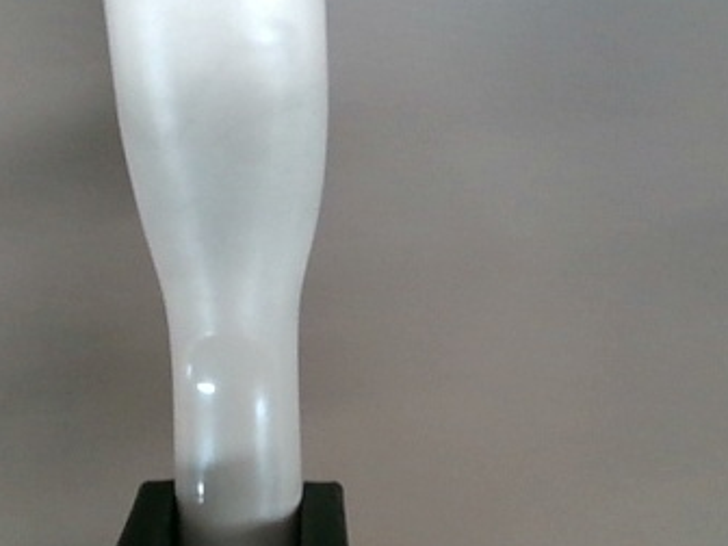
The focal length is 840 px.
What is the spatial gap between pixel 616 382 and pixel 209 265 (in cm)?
22.8

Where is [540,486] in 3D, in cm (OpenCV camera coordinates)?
(7.1, 8.6, 35.2)

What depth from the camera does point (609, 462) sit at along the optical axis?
1.153 feet

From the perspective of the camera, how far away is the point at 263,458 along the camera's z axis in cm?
16.1

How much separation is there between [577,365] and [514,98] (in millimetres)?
108

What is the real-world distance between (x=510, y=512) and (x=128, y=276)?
0.181 m

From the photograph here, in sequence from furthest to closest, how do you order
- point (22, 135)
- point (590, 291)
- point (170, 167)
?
point (590, 291)
point (22, 135)
point (170, 167)

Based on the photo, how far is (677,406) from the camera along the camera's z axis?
1.137ft

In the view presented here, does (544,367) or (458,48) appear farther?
(544,367)

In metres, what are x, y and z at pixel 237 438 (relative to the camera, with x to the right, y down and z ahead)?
(-0.024, 0.031, 0.160)

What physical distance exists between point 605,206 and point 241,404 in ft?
0.654

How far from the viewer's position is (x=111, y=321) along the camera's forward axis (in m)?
0.316

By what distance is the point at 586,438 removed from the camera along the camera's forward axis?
0.347 m

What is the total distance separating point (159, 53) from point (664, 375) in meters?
0.262

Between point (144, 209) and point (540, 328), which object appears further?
point (540, 328)

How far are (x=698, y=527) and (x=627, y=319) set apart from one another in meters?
0.100

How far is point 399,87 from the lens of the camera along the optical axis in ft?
0.968

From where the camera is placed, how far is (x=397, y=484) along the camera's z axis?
13.63 inches

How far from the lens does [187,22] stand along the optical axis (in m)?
0.143

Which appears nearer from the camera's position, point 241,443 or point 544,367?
point 241,443

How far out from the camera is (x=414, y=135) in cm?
30.1

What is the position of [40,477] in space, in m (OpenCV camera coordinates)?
(-0.131, 0.083, 0.334)

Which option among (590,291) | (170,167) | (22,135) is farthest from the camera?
(590,291)
